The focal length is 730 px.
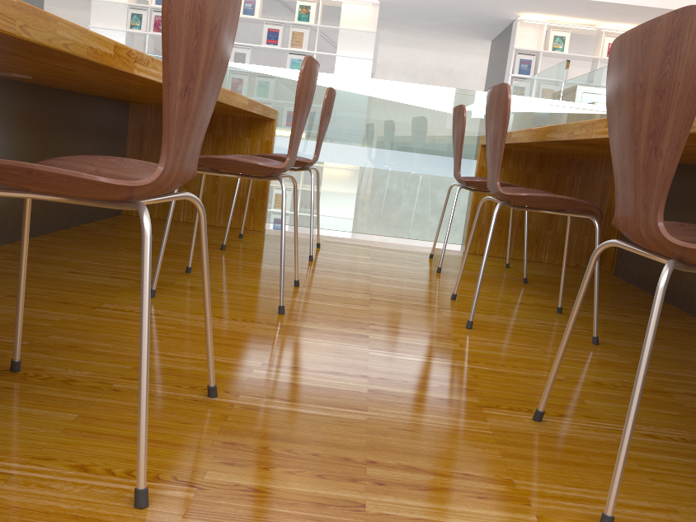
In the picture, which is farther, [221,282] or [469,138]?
[469,138]

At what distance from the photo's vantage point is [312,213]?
2.95 metres

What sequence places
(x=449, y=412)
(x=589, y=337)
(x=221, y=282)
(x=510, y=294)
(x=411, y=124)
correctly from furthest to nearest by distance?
(x=411, y=124) → (x=510, y=294) → (x=221, y=282) → (x=589, y=337) → (x=449, y=412)

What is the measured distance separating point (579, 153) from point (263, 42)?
22.6ft

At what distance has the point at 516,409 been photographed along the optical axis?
1.44m

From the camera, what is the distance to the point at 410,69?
13385mm

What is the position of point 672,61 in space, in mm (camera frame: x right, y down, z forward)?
(427, -262, 975)

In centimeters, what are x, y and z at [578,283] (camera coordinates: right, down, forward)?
(101, 10, 323)

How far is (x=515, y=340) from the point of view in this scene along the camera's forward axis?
2.01 m

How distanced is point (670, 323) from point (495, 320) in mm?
732

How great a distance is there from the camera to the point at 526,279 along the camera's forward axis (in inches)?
120

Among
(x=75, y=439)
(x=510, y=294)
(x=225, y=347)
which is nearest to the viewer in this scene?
(x=75, y=439)

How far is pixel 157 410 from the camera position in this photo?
3.96ft

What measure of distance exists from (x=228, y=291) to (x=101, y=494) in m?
1.29

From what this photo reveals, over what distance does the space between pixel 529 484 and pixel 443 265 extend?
7.25 feet

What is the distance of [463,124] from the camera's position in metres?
2.97

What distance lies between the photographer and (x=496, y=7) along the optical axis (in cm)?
891

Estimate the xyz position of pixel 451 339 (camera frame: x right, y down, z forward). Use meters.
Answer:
(0.27, 0.21, 1.94)

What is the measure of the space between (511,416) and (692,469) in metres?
0.31

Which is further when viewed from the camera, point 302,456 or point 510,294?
point 510,294

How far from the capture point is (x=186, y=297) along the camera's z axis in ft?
6.72

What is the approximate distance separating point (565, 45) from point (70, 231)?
7.88 m
